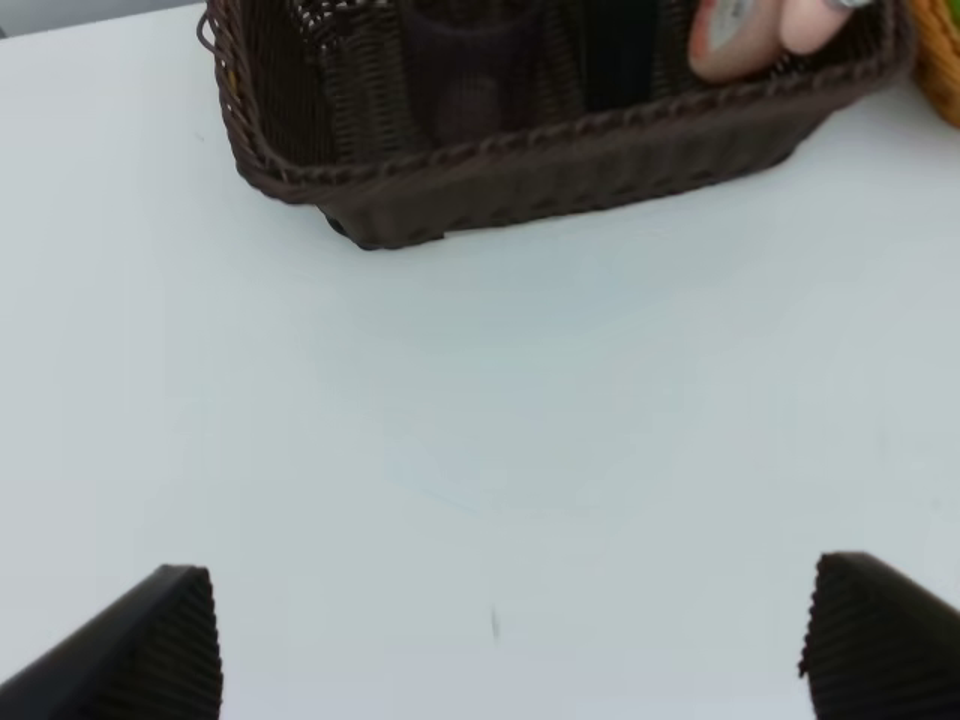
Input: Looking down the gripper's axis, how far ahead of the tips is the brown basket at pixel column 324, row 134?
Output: ~38.6cm
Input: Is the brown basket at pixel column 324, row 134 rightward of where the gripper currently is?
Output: No
